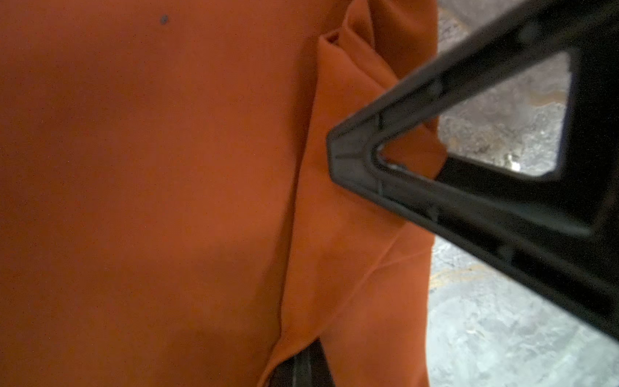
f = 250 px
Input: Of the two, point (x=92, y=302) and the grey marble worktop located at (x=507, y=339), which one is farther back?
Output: The grey marble worktop located at (x=507, y=339) is the farther one.
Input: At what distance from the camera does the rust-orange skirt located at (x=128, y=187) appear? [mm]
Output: Looks like 83 millimetres.
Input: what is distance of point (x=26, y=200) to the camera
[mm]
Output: Estimated at 76 millimetres.
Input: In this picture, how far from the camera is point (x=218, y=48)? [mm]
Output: I'd estimate 86 millimetres.
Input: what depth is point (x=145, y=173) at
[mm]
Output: Estimated at 84 millimetres.
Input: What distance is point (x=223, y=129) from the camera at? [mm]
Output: I'd say 88 millimetres.
